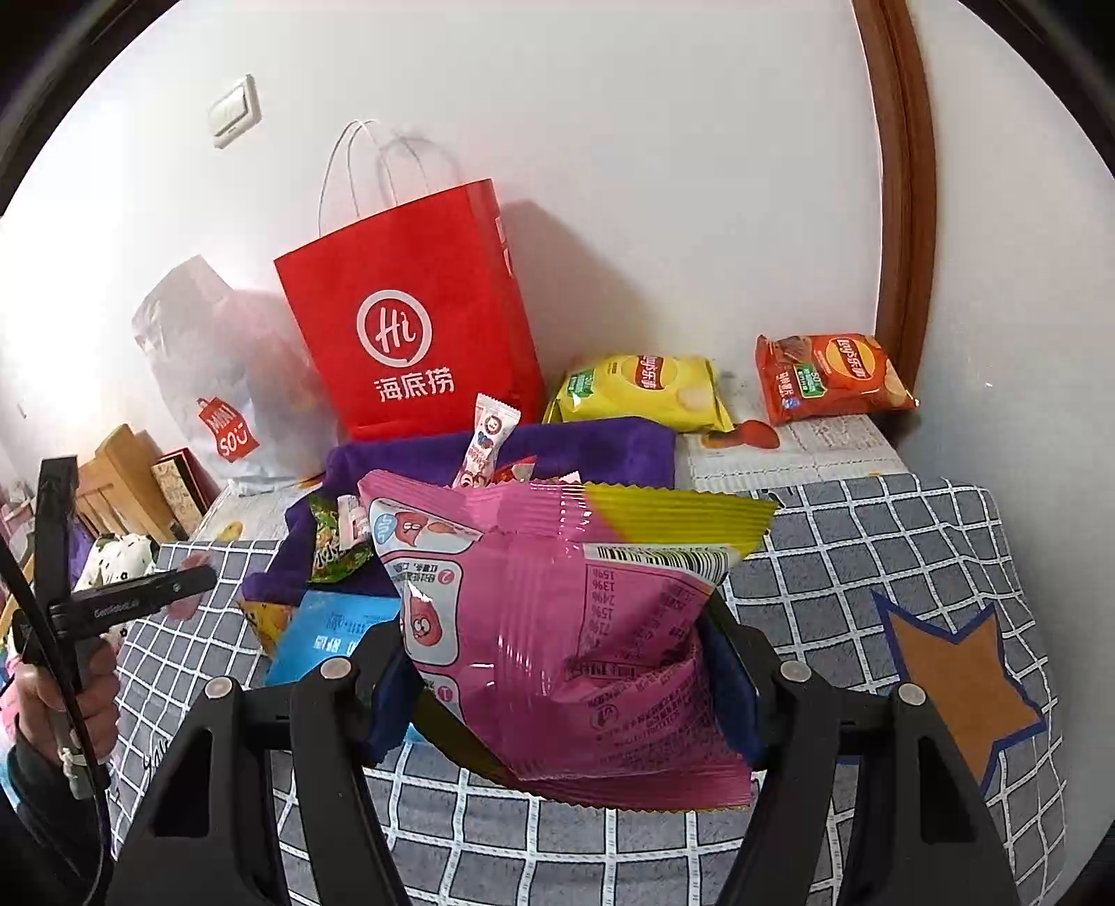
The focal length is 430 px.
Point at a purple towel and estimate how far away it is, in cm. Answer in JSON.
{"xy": [610, 451], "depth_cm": 39.1}
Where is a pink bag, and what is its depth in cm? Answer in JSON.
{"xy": [555, 637], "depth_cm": 8.2}
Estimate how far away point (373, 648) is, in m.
0.080
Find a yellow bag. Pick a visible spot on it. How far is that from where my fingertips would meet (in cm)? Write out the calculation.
Where the fingertips would meet: pixel (570, 593), depth: about 12.9 cm
Yellow bag: pixel (667, 391), depth: about 42.4 cm
Forward = object depth - fingertip depth = 42.4 - 12.9 = 29.5 cm
Right of the fingertips: about 10.2 cm
Down from the fingertips: about -12.1 cm
Distance = sqrt(forward^2 + right^2 + down^2) = sqrt(29.5^2 + 10.2^2 + (-12.1)^2) = 33.5 cm
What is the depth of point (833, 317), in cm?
44.3
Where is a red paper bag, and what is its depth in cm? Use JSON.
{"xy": [404, 303], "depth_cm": 36.2}
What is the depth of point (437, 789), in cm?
19.5
